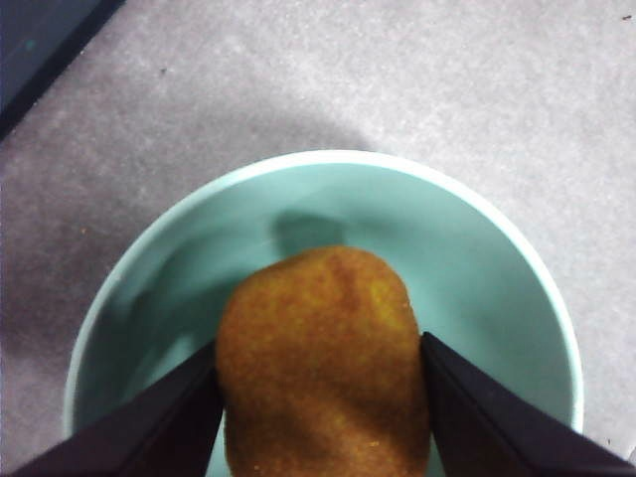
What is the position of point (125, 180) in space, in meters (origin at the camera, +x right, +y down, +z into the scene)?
(-0.068, -0.020, 0.154)

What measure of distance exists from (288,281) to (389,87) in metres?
0.093

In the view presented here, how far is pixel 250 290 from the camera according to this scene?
0.362 ft

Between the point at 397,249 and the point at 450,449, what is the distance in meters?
0.063

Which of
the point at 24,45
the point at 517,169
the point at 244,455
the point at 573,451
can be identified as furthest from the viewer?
the point at 517,169

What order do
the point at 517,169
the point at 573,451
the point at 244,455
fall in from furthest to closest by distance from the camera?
1. the point at 517,169
2. the point at 244,455
3. the point at 573,451

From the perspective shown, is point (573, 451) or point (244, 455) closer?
point (573, 451)

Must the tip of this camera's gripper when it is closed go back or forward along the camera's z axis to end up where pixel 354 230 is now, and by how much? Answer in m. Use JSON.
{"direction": "forward", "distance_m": 0.020}

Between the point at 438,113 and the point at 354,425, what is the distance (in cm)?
11.7

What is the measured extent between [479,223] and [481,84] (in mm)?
81

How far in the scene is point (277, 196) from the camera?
11.9 cm

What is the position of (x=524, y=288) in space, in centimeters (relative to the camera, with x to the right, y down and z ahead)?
(5.2, 1.3, 11.8)

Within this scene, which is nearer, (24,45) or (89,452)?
(89,452)

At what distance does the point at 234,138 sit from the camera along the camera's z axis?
0.521 ft

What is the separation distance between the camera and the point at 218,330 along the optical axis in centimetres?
10.8

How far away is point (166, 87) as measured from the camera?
6.15 inches

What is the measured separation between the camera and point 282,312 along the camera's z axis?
103 millimetres

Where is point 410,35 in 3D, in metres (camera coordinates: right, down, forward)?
(0.032, -0.076, 0.168)

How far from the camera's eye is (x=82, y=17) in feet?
0.482

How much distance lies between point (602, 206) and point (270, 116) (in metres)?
0.132

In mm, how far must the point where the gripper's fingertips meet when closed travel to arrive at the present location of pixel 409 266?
42

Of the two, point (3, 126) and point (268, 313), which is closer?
point (268, 313)

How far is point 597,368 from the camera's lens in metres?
0.175

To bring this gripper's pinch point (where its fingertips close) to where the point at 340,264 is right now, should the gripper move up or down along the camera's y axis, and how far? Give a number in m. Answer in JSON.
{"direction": "up", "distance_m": 0.023}

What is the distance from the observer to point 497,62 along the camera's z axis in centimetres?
17.3

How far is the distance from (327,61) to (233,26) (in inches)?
1.38

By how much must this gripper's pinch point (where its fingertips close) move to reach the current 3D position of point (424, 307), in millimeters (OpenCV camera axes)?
(33, -6, 30)
